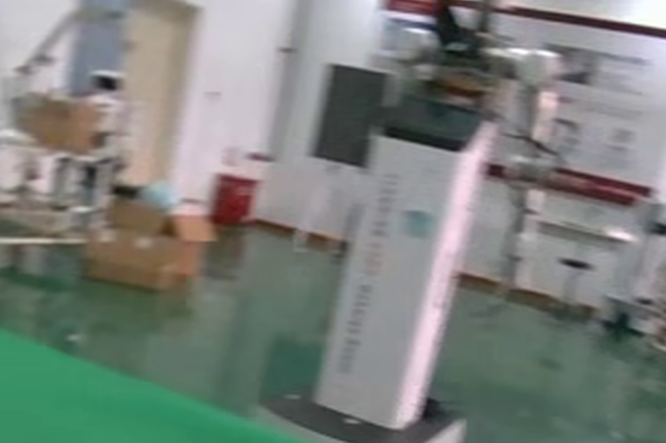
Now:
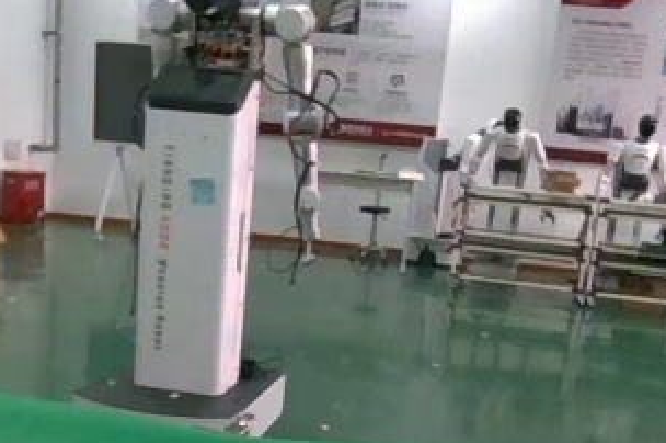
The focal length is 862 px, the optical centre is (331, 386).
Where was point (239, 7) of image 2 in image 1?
[482, 46]
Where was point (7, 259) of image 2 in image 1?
[210, 258]
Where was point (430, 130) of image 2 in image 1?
[646, 191]
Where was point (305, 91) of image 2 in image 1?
[535, 137]
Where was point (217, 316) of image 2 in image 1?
[407, 351]
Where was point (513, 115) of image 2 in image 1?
out of view
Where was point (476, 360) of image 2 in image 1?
[658, 436]
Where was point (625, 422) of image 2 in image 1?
out of view
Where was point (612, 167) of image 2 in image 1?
out of view
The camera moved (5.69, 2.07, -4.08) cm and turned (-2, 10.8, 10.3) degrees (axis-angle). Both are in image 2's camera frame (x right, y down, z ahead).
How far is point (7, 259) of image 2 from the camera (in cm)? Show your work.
Match in image 1: (210, 258)
Lens distortion: small
Without the rotation = (210, 258) rotated by (2, -10.8, -10.3) degrees = (12, 260)
Parallax in x = 12 - 7 = 5 px, too small to triangulate
Depth ≈ 595.7 cm
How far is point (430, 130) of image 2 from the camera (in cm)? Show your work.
Match in image 1: (646, 191)
Lens distortion: small
Without the rotation = (646, 191) rotated by (2, -10.8, -10.3) degrees = (434, 131)
Parallax in x = 434 - 430 = 4 px, too small to triangulate
Depth ≈ 654.0 cm
